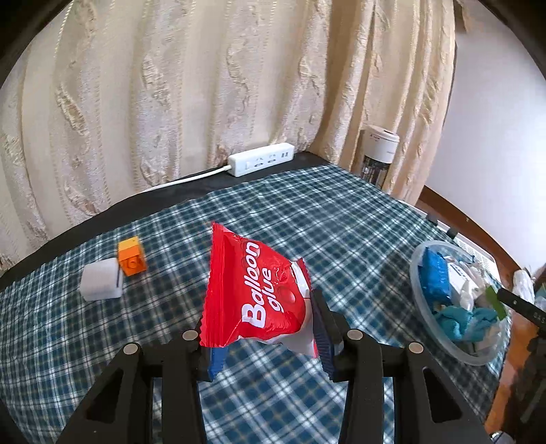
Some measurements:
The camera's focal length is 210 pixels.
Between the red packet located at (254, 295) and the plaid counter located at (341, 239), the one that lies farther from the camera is the plaid counter.
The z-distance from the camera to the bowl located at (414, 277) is 22.3 centimetres.
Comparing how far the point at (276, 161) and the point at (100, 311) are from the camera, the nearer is the point at (100, 311).
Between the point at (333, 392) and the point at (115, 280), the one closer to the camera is the point at (333, 392).
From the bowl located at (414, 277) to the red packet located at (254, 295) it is 23.4 centimetres.
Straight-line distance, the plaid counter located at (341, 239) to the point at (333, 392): 22.0 centimetres.
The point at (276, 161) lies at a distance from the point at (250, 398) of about 48.2 centimetres.
